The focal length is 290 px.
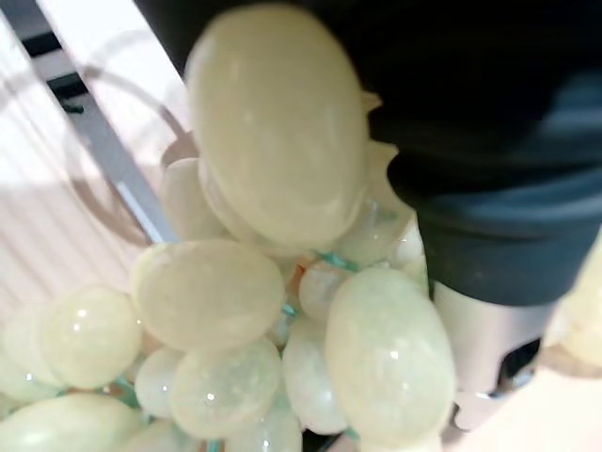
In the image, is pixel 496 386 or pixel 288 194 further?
pixel 496 386

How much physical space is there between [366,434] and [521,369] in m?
0.044

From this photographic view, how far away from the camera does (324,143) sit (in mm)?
56

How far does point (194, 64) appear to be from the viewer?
5.5cm

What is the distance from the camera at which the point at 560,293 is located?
58mm

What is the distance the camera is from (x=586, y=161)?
0.043 m

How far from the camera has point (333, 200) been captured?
6.3cm

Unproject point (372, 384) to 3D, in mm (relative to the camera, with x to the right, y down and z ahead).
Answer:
(16, 34, 71)

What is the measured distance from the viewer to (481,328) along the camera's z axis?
6.8 cm

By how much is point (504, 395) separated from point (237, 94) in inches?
4.16

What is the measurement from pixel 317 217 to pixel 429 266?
2.9 centimetres

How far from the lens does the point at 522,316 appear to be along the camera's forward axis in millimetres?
63

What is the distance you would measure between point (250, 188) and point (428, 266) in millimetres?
45

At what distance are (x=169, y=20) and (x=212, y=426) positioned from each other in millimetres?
93

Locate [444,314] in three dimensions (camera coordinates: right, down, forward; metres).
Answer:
(0.033, 0.017, 0.072)

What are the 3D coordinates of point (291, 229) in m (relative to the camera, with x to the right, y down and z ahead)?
(-0.004, -0.003, 0.067)

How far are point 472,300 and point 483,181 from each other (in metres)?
0.028

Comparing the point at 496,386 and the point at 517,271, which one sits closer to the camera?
the point at 517,271

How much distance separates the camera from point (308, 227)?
0.067m

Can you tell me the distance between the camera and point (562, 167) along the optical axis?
0.044 m

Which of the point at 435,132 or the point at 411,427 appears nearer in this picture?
the point at 435,132
